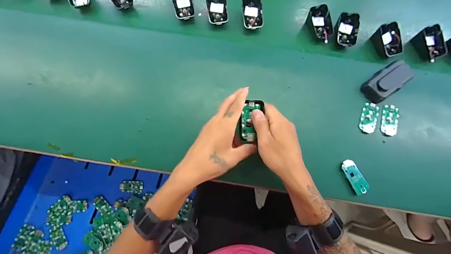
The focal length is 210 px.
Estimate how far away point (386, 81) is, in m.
0.415
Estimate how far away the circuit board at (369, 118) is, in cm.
42.2
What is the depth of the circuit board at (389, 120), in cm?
42.1
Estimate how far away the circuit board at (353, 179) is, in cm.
39.2
